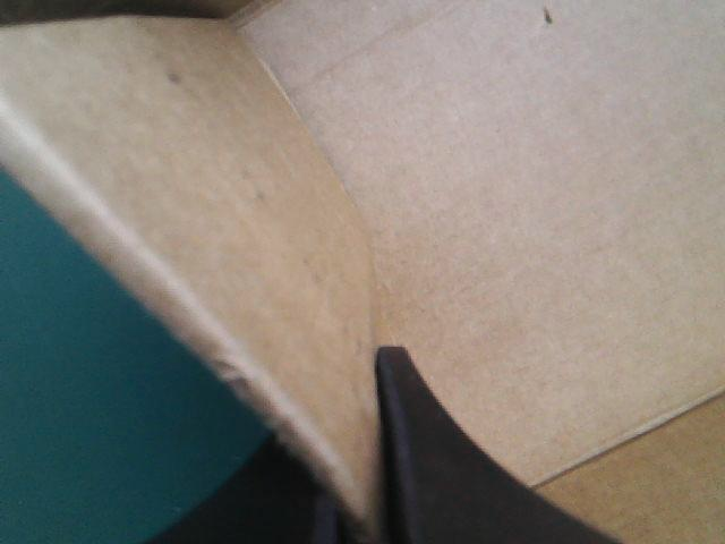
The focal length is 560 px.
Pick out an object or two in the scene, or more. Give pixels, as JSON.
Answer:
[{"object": "tray floor", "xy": [544, 227]}]

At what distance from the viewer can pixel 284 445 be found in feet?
0.261

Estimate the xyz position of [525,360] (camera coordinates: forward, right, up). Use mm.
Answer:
(218, 65, -45)

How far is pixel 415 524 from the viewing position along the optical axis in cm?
6.1

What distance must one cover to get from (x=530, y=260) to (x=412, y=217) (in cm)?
4.8

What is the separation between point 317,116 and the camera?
0.193m

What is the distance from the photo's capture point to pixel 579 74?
0.194m

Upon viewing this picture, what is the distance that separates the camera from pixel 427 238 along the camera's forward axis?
0.205 meters

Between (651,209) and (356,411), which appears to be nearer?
(356,411)

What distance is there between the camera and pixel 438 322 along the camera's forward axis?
8.29 inches

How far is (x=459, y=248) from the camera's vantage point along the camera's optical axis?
207 mm

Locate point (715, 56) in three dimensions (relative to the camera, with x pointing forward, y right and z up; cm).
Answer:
(19.7, 12.5, 6.6)

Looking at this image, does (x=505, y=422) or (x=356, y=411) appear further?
(x=505, y=422)

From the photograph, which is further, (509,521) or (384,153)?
(384,153)

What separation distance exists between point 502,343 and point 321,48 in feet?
0.416

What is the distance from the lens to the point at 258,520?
0.205ft

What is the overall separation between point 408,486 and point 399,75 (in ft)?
0.484

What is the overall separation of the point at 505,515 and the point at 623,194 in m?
0.169
